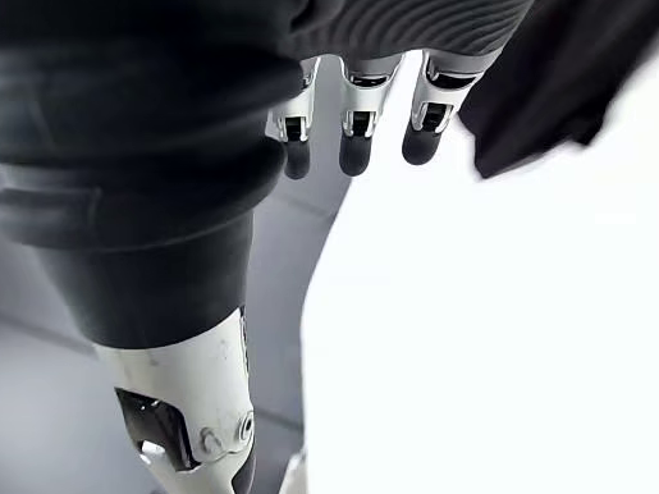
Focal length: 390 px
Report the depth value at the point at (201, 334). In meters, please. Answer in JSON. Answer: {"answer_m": 0.065}
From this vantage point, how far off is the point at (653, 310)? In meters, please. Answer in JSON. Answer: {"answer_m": 0.173}
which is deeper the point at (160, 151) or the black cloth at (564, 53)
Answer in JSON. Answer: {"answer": "black cloth at (564, 53)"}
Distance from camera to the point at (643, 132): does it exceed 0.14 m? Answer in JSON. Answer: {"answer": true}
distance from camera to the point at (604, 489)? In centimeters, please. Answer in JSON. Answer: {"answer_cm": 16.3}
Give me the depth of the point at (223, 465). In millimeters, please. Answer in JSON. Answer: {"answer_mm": 81}
